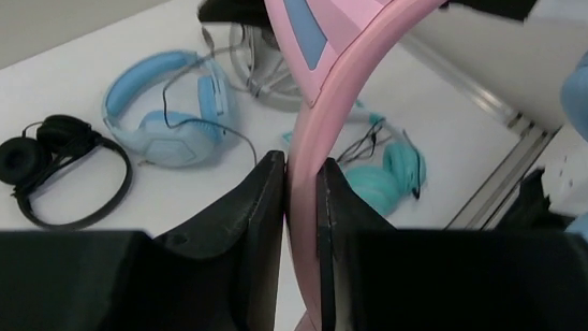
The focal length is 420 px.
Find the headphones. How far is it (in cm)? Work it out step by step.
Location: (25, 160)
Endpoints: (36, 133), (101, 220)
Span in pixels = √((101 − 36)² + (220 − 133)²) = 109 px
Physical span ≈ 15.7 cm
Distance = focal length × physical span / span in pixels = 420 × 15.7 / 109 = 60.5 cm
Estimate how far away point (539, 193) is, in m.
0.56
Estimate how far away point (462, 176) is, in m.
0.73
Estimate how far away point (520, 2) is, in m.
0.32
